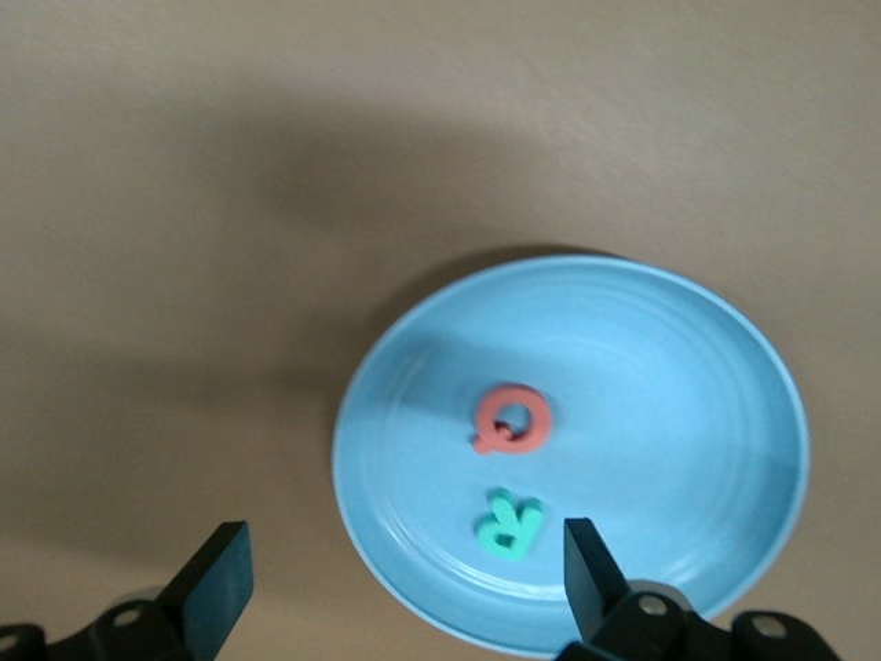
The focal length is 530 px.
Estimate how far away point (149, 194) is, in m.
0.223
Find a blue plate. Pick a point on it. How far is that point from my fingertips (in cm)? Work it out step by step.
Where the fingertips would meet: pixel (408, 526), depth ≈ 16.4 cm
Blue plate: pixel (677, 444), depth ≈ 23.6 cm
Ahead = object depth − fingertip depth = 23.6 − 16.4 = 7.2 cm
Right of the fingertips ≈ 11.5 cm
Down from the fingertips ≈ -1.0 cm
Straight-line distance = √(ahead² + right² + down²) = √(7.2² + 11.5² + (-1.0)²) = 13.6 cm
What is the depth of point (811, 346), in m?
0.221
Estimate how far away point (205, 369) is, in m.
0.247
